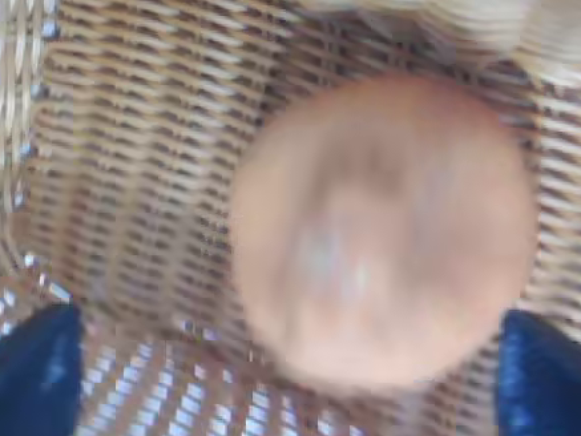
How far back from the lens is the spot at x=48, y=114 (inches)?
Depth: 9.2in.
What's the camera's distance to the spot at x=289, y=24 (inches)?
It's about 8.1in away.
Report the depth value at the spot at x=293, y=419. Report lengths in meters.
I'd estimate 0.225m.
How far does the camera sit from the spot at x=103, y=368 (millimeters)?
It's 232mm away.
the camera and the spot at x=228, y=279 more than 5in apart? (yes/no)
Yes.
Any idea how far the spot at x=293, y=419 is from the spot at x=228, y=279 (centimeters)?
~4.9cm
